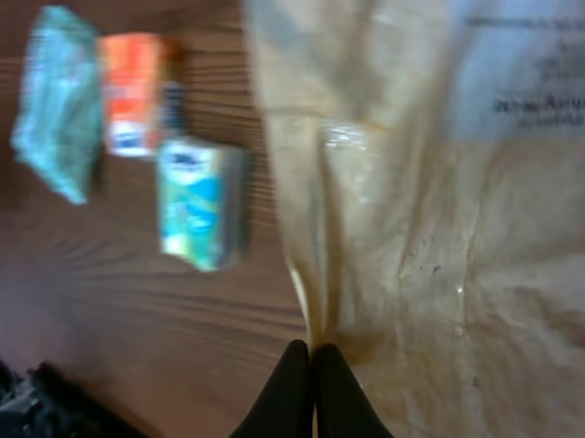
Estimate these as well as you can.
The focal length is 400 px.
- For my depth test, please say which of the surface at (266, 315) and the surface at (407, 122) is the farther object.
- The surface at (266, 315)
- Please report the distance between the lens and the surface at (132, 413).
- About 0.412m
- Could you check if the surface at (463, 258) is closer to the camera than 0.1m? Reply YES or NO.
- NO
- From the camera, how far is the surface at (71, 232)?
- About 0.398m
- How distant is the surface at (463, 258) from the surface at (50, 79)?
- About 0.304m
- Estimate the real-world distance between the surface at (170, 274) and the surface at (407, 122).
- About 0.222m
